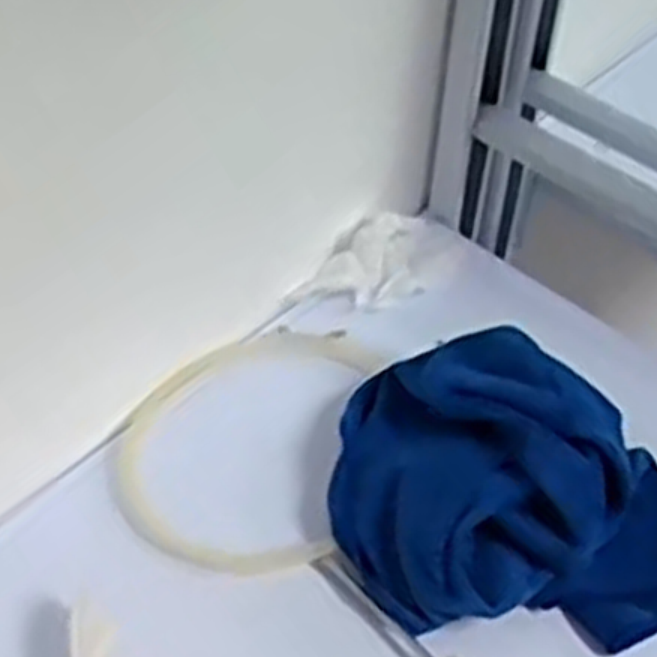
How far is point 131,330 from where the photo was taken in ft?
2.622

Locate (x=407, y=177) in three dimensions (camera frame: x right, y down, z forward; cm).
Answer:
(6.1, -11.7, 89.6)

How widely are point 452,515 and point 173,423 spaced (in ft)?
0.673

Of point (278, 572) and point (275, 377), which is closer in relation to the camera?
point (278, 572)

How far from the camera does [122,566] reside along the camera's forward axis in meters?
0.693

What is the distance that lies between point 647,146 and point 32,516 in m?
0.503

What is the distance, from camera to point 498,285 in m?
0.878

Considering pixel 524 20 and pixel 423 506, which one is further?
pixel 524 20

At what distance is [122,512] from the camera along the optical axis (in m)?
0.716

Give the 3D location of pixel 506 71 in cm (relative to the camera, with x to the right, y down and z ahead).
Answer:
(13.4, -19.4, 86.4)

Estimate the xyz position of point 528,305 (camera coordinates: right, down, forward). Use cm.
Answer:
(15.3, -1.8, 88.1)

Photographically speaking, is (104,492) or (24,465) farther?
(24,465)

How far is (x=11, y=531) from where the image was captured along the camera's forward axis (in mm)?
686

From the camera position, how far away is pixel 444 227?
0.932 metres

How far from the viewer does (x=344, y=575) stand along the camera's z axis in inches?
27.02

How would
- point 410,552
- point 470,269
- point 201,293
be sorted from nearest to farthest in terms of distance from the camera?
point 410,552
point 201,293
point 470,269

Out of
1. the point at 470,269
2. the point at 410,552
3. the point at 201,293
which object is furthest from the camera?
the point at 470,269

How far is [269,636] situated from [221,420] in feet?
0.478

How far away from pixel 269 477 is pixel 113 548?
4.33 inches

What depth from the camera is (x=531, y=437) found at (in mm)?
665

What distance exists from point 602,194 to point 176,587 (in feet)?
1.374

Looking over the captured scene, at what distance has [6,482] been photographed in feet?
2.616

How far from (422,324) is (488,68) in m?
0.196
